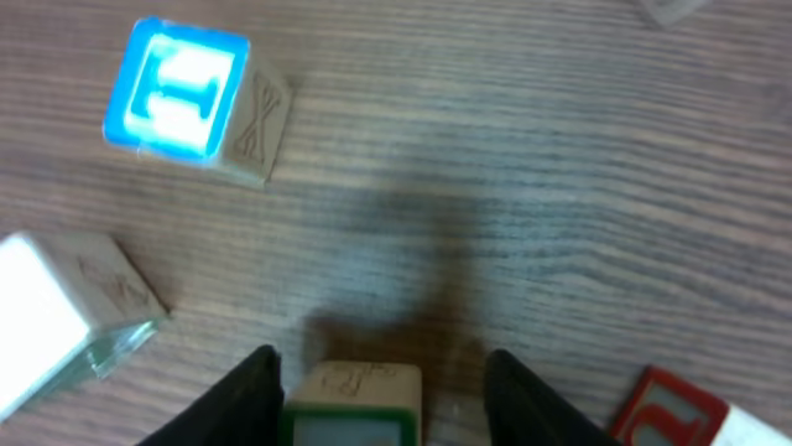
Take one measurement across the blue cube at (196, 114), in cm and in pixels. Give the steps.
Actual size ~ 3.2 cm
Edges: (182, 163), (220, 31)
Size in the image = sqrt((220 - 182)**2 + (163 - 31)**2) = 137 px
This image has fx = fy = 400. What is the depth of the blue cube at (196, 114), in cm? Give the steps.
Distance = focal length * actual size / size in the image = 400 * 3.2 / 137 = 9.3 cm
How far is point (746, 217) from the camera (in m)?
0.105
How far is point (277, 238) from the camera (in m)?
0.118
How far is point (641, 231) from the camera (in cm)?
10.8
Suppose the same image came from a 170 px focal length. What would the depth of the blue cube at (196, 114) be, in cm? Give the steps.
Distance = focal length * actual size / size in the image = 170 * 3.2 / 137 = 4.0 cm
